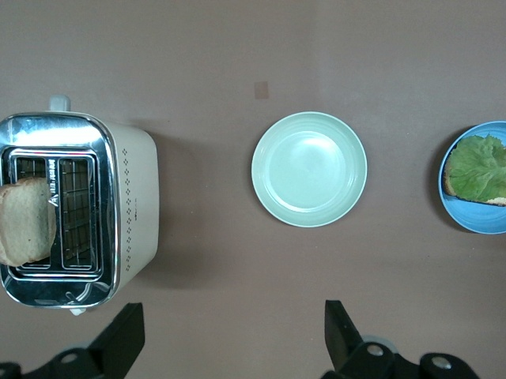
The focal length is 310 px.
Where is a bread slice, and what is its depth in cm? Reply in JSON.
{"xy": [27, 215], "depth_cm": 36.3}
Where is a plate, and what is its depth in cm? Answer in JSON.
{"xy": [310, 162], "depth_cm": 54.3}
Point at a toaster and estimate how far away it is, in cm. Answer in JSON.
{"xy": [99, 166], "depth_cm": 37.1}
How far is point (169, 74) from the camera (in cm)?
53.5
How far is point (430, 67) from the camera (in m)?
0.53
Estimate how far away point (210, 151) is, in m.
0.55
